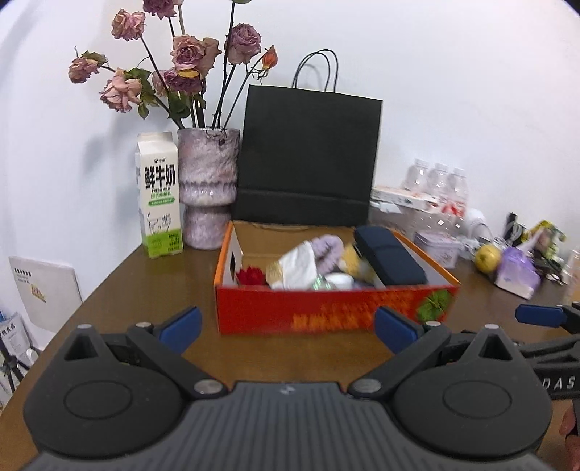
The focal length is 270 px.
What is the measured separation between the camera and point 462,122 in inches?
21.73

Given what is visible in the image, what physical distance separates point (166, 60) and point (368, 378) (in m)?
0.691

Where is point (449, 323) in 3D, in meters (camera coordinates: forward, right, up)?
(0.353, 0.250, -0.127)

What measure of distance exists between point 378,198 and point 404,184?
0.465ft

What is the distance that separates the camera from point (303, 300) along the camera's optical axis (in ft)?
0.970

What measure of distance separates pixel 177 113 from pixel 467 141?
0.697 metres

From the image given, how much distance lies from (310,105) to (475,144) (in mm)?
487

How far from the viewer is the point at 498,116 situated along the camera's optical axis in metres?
0.538

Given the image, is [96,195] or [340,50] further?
[96,195]

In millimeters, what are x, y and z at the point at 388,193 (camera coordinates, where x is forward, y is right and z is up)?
(513, 201, 98)

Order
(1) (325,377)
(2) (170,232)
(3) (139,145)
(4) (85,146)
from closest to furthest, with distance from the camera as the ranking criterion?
(1) (325,377) < (3) (139,145) < (2) (170,232) < (4) (85,146)

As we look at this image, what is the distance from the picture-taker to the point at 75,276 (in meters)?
0.672

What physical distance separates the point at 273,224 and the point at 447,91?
1.829ft

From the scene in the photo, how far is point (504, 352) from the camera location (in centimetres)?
6.6

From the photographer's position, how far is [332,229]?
51.3 centimetres

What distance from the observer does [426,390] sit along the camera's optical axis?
0.174 feet

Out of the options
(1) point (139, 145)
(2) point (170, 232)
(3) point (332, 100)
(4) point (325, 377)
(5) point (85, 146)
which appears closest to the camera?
(4) point (325, 377)

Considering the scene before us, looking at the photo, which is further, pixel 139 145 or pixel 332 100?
pixel 332 100

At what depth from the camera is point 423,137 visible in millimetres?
571

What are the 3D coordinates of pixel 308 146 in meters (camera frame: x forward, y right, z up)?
(0.471, 0.037, 0.174)

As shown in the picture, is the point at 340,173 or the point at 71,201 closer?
the point at 340,173

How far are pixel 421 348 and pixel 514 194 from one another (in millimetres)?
891

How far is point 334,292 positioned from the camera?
0.970ft
